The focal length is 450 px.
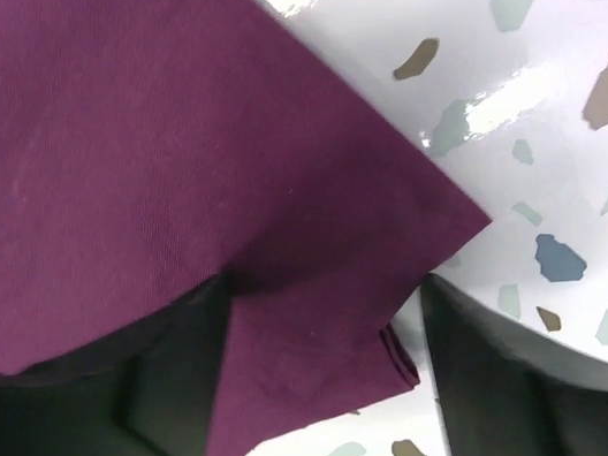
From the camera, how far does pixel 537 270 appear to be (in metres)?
0.142

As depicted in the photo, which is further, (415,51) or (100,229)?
(100,229)

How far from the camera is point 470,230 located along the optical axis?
0.137 metres

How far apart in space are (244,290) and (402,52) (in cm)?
8.7

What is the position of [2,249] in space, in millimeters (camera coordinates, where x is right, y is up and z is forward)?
(-100, -7, 155)

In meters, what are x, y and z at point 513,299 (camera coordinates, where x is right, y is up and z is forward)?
(0.070, -0.024, 0.147)

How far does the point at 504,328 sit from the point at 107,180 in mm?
117

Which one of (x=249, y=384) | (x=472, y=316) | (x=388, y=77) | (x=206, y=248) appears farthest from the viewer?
(x=249, y=384)

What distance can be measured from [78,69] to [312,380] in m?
0.124

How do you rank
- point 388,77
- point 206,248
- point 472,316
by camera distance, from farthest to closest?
point 206,248, point 388,77, point 472,316

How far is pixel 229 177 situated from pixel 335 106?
0.037 metres

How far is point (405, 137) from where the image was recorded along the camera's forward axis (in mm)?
129

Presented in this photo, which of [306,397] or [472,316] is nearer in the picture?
[472,316]

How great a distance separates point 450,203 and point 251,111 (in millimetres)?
64

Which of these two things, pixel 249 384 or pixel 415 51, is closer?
pixel 415 51

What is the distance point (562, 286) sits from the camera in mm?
143

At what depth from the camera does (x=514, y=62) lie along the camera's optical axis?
0.117 meters

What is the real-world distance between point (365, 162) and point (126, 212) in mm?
75

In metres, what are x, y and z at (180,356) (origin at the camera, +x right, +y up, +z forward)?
(-0.027, -0.028, 0.100)

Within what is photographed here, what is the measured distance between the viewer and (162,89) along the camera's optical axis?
12.7cm

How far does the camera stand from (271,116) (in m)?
0.127

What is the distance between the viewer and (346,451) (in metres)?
0.187

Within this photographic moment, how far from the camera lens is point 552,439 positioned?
6.0cm
